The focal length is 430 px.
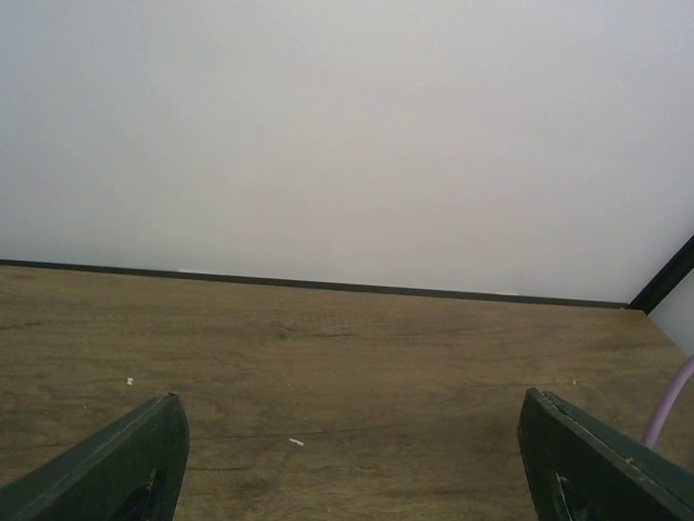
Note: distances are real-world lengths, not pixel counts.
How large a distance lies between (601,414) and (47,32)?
786 mm

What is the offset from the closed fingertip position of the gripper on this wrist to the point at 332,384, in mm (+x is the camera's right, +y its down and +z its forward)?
(-23, 107, 407)

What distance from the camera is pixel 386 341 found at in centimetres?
58.3

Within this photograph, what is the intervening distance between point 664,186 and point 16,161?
3.013 ft

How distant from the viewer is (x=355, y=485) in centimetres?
41.4

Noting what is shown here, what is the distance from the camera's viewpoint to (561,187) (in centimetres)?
65.1

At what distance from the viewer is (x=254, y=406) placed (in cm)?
45.2

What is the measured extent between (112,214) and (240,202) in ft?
0.516

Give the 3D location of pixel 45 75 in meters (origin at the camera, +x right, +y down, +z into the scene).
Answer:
(-0.305, -0.188, 0.419)

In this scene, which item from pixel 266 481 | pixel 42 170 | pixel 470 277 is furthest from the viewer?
pixel 470 277

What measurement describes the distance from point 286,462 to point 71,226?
392 millimetres

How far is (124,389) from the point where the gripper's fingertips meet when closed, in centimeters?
41.4

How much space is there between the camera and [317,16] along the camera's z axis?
0.436m

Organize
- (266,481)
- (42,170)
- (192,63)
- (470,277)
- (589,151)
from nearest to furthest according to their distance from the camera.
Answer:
(266,481), (192,63), (42,170), (589,151), (470,277)

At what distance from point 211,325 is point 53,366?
0.165m

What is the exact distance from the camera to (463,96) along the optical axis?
524 mm

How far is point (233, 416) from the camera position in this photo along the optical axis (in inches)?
17.16

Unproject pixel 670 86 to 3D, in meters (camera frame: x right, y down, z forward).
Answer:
(0.439, -0.244, 0.577)

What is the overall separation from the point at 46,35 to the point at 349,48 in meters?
0.295

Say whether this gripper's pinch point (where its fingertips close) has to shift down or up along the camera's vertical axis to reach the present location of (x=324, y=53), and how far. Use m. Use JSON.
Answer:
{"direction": "up", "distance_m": 0.264}

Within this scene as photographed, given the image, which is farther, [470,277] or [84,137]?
[470,277]

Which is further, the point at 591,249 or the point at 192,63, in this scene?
the point at 591,249

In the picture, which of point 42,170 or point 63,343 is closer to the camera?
point 63,343

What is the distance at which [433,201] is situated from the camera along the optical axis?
0.619 meters

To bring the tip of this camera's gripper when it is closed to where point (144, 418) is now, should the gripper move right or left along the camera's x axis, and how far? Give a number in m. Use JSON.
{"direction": "left", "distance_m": 0.039}

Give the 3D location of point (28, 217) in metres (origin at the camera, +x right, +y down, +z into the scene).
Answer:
(-0.390, -0.056, 0.507)

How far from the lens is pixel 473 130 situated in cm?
55.9
